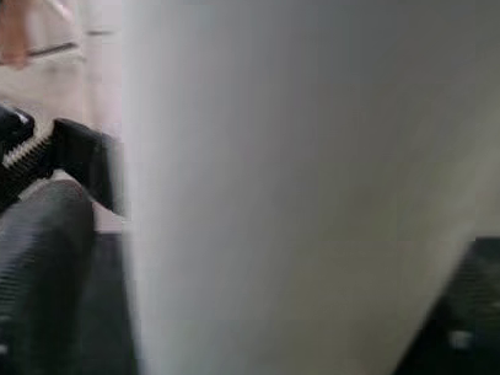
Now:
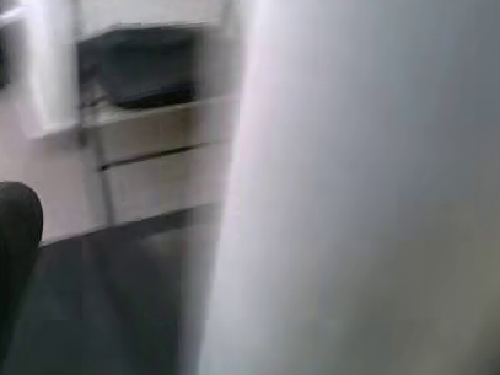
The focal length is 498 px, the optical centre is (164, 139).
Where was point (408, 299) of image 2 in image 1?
out of view
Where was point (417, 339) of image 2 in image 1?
out of view
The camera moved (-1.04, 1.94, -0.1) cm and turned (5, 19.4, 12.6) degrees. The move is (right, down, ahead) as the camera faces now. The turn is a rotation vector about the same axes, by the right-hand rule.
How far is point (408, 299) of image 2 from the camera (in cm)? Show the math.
In image 1: out of view, so can't triangulate
Depth ≈ 5.5 cm
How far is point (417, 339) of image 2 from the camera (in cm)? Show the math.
In image 1: out of view, so can't triangulate
Depth ≈ 5.8 cm
